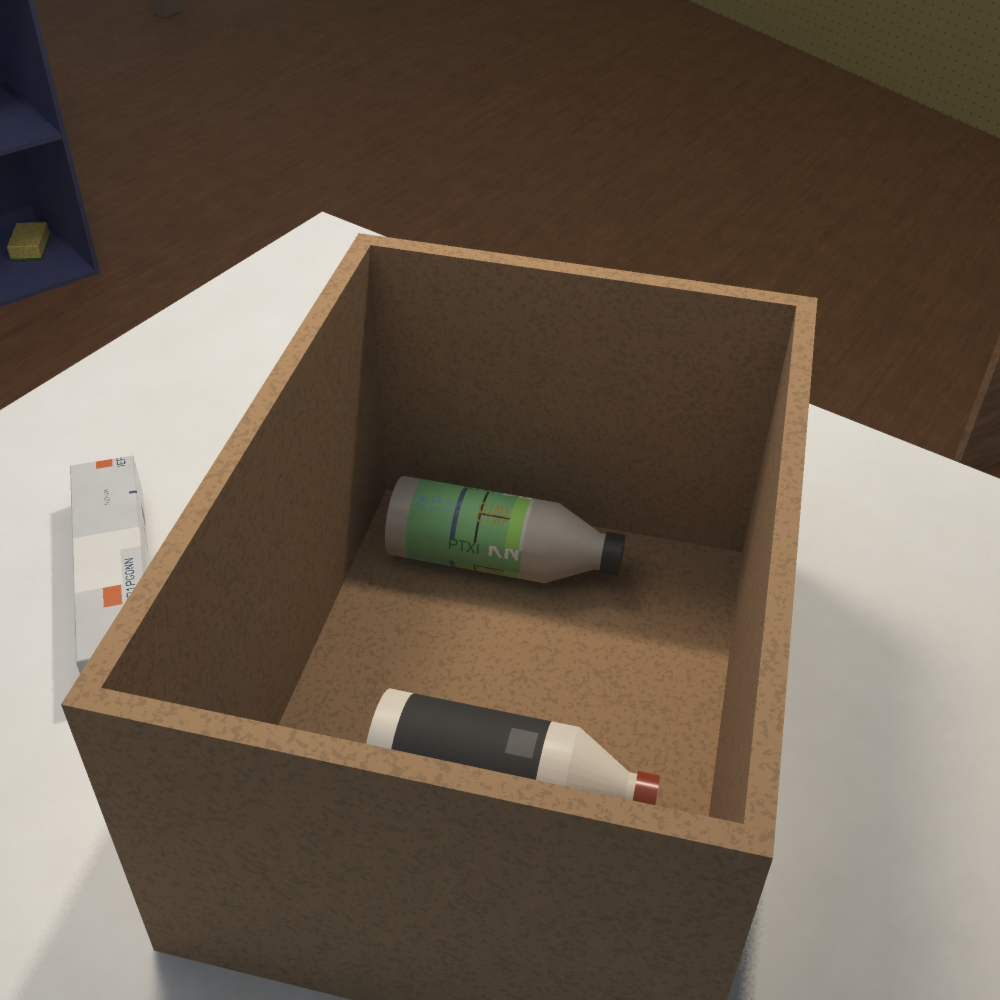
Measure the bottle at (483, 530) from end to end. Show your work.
True size: about 16.7 cm
Edges: (387, 513), (622, 556)
Apparent size = sqrt((622 - 387)^2 + (556 - 513)^2) = 239 px
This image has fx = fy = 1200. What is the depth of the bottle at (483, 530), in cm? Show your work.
Depth = focal length * true size / apparent size = 1200 * 16.7 / 239 = 83.8 cm
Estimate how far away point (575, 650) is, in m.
0.817
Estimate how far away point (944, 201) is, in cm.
291.7
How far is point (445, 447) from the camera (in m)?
0.888
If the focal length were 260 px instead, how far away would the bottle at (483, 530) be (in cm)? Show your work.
Depth = focal length * true size / apparent size = 260 * 16.7 / 239 = 18.2 cm
